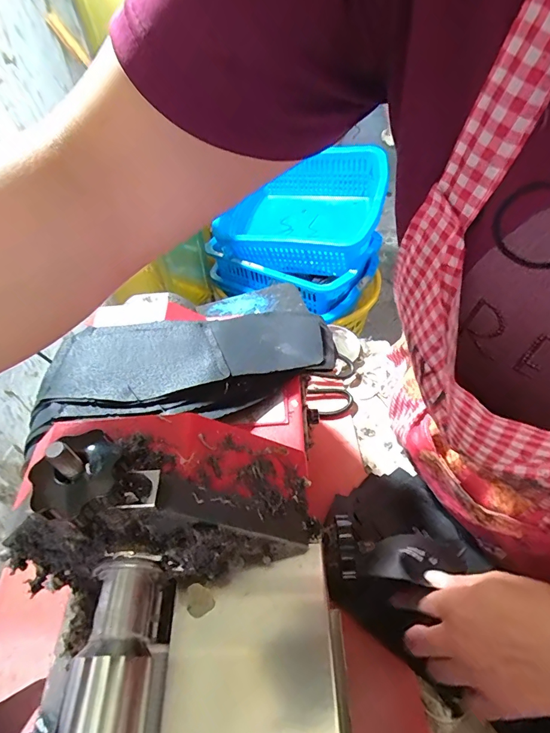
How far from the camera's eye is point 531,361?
7.93 inches

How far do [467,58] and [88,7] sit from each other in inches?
54.02

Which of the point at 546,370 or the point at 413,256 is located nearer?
the point at 546,370

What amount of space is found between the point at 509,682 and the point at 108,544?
0.915ft

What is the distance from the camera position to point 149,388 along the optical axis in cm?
33.9

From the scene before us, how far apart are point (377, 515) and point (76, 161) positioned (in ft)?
1.412

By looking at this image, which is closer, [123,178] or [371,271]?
[123,178]

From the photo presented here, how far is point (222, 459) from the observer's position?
266 millimetres

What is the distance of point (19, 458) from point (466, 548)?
854 millimetres

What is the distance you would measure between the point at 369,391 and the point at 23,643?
1.614 feet

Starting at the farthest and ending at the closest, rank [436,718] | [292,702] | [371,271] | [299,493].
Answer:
[371,271]
[292,702]
[436,718]
[299,493]

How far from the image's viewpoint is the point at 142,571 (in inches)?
9.61

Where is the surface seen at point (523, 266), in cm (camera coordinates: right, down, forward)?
(11.2, -4.5, 18.6)

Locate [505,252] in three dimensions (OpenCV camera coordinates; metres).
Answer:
(0.105, -0.052, 0.188)

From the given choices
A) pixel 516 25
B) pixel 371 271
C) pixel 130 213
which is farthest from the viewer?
pixel 371 271

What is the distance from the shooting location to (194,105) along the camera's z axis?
0.201 metres

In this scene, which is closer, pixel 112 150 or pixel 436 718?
pixel 112 150

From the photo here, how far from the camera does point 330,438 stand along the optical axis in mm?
532

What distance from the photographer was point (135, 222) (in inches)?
9.71

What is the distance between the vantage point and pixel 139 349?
365 mm

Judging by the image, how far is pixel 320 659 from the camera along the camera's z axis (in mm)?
475

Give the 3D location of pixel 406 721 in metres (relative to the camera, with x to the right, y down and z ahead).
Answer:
(0.115, 0.312, 0.349)

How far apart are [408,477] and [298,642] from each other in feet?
0.783
